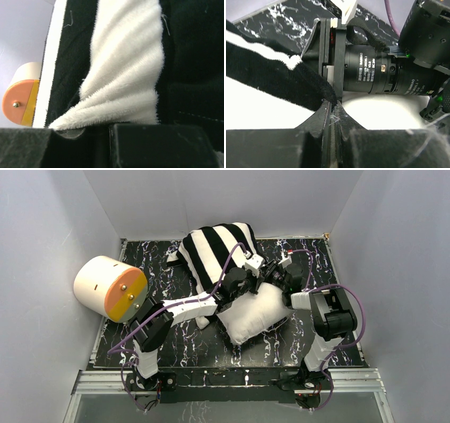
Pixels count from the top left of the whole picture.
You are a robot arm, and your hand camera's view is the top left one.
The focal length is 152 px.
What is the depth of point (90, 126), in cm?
8.6
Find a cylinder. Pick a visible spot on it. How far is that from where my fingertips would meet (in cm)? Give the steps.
Where the fingertips would meet: pixel (102, 103), depth ≈ 14.9 cm
Cylinder: pixel (20, 101), depth ≈ 54.6 cm
Forward = object depth - fingertip depth = 54.6 - 14.9 = 39.7 cm
Right of the fingertips ≈ -31.6 cm
Down from the fingertips ≈ 4.1 cm
Straight-line distance = sqrt(forward^2 + right^2 + down^2) = sqrt(39.7^2 + (-31.6)^2 + 4.1^2) = 50.9 cm
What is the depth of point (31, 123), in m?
0.604
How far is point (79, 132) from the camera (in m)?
0.070
